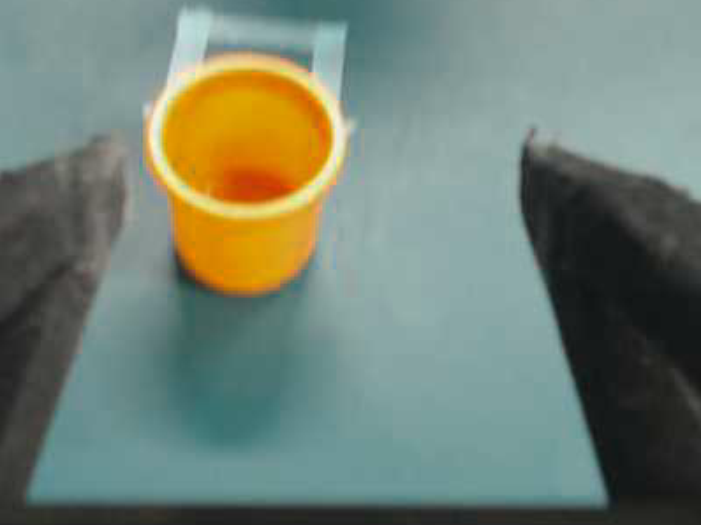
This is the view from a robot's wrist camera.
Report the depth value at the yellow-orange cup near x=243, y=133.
36.3 cm.

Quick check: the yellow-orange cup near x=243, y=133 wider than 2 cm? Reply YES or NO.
YES.

